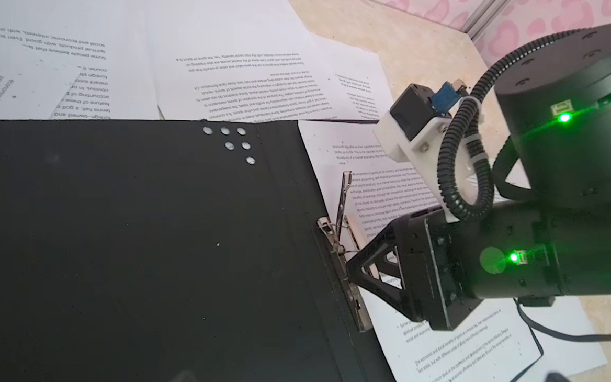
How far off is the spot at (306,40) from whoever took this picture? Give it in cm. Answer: approximately 45.3 centimetres
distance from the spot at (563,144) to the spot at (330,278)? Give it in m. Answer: approximately 0.210 metres
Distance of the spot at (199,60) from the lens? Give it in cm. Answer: approximately 36.2 centimetres
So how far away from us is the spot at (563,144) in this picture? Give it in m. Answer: approximately 0.129 metres
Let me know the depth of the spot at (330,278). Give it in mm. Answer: approximately 301 millimetres
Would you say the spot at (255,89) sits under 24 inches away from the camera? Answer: yep
